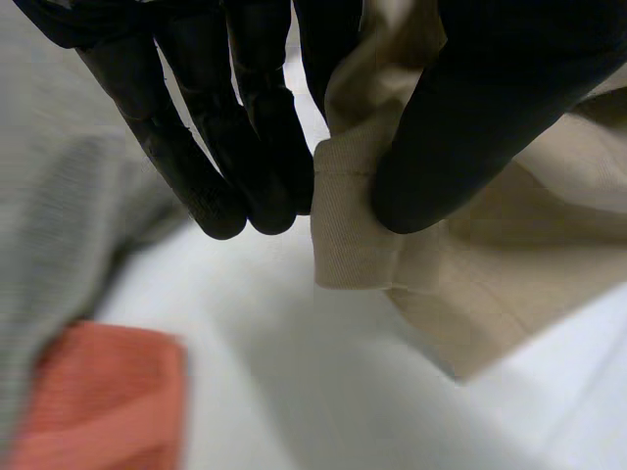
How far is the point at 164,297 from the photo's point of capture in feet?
0.99

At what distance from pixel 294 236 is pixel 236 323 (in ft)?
0.28

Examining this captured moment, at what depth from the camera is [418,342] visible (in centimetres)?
23.3

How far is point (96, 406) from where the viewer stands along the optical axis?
22.3 cm

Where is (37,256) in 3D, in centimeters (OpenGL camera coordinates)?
(-21.0, -1.4, -28.9)

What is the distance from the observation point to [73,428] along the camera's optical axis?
0.712ft

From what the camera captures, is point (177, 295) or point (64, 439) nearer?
point (64, 439)

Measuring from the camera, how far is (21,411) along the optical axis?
0.23m

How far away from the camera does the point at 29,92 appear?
447mm

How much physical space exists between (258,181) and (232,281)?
0.19 m

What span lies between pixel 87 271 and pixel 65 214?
5.1cm

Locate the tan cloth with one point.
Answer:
[358, 230]

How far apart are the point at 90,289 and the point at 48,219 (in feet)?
0.22

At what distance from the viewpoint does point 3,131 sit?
44.5cm

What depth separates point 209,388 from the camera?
24.4 cm

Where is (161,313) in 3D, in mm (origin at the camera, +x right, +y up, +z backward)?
(-116, -58, -291)
